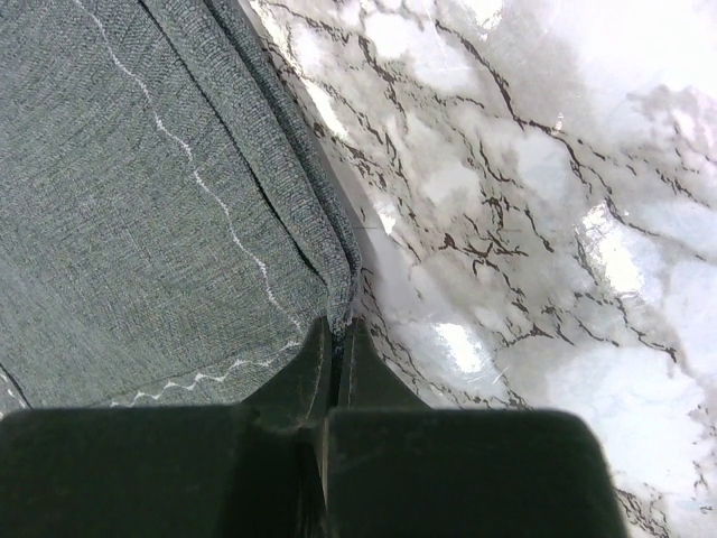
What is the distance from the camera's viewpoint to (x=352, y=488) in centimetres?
3.0

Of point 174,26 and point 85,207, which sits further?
point 85,207

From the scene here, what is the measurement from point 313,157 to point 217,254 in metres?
0.053

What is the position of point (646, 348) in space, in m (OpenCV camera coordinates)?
(0.089, 0.024, 0.136)

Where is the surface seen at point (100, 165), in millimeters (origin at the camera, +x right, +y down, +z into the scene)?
(-98, -40, 163)

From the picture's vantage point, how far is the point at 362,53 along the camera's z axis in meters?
0.127

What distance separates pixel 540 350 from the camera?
0.146m

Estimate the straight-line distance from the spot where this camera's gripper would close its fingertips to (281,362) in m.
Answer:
0.036

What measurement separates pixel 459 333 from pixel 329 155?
7.4 centimetres

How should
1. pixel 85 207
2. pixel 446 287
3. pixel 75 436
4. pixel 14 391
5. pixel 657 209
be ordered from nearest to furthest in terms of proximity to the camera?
pixel 75 436, pixel 657 209, pixel 446 287, pixel 85 207, pixel 14 391

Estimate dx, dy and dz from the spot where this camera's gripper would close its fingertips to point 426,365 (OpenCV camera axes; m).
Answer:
(0.030, 0.015, 0.012)

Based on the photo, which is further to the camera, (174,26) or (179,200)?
(179,200)

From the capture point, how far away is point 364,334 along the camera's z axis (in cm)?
12.7

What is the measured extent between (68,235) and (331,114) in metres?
0.124

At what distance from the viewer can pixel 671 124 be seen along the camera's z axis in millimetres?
113

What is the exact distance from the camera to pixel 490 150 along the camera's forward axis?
5.02 inches

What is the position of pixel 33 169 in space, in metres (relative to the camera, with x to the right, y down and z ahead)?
(-0.131, -0.040, 0.173)

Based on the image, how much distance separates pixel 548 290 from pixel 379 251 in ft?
0.182

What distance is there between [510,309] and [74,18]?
0.567ft

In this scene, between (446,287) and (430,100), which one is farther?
(446,287)

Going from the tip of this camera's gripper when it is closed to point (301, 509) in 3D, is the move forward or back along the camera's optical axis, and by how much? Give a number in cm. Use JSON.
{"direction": "back", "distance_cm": 8.6}

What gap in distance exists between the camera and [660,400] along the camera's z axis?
0.141 meters

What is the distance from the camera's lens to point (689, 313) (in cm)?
12.9

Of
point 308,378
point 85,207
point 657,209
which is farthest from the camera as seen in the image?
point 85,207

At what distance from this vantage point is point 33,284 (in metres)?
0.198

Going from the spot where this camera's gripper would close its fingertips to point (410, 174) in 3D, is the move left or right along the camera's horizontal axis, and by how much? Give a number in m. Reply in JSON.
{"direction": "right", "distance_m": 0.021}

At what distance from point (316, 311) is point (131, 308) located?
0.280 ft
